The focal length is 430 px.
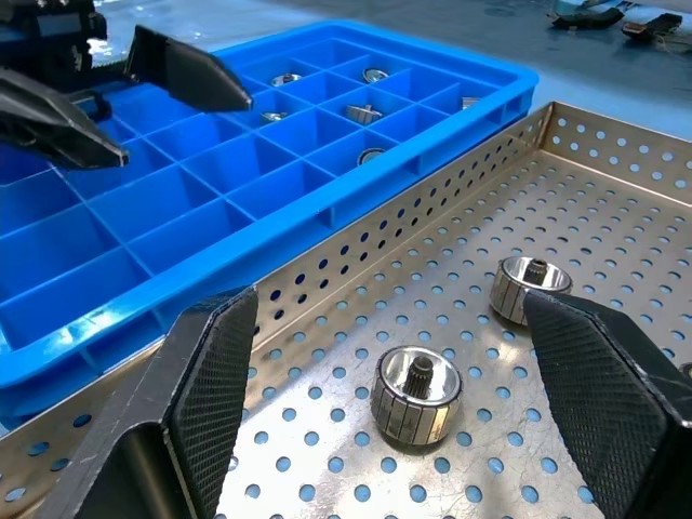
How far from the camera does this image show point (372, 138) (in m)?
0.291

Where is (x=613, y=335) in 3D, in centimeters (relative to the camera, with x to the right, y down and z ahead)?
(4.8, 1.3, 7.3)

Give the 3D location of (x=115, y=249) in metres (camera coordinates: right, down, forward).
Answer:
(-0.111, -0.006, 0.207)

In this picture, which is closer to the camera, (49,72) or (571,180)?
(49,72)

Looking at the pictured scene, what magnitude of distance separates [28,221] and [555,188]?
1.134 ft

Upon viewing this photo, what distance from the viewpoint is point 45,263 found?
0.229 metres

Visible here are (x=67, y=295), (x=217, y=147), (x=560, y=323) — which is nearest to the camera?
(x=560, y=323)

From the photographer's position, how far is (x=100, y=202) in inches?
9.44

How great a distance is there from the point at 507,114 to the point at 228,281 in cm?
23.1

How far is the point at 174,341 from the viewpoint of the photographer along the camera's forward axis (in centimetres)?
7.3

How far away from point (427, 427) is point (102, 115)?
21.3 cm

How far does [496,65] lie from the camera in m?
0.331

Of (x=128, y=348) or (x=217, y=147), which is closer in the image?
(x=128, y=348)

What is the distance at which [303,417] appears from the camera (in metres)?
0.181

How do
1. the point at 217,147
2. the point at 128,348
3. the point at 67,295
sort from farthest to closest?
the point at 217,147 → the point at 67,295 → the point at 128,348

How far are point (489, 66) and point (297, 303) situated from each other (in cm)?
25.1

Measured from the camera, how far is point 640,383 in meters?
0.064

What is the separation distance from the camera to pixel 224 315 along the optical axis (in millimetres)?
82

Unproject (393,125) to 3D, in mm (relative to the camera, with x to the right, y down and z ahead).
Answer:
(39, -98, 309)

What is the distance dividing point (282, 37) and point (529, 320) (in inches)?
14.47

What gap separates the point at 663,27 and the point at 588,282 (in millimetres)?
534

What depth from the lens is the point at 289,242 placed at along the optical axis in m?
0.205

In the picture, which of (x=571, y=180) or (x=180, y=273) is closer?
(x=180, y=273)
